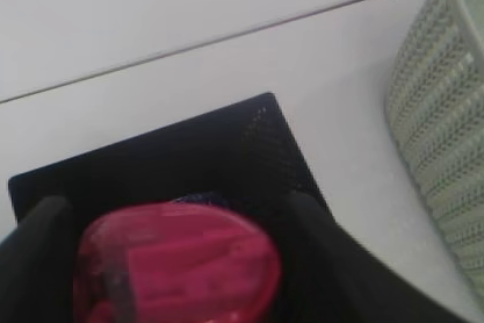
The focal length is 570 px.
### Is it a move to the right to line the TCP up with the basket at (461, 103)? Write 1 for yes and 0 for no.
1

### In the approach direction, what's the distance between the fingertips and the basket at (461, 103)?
8.1 centimeters

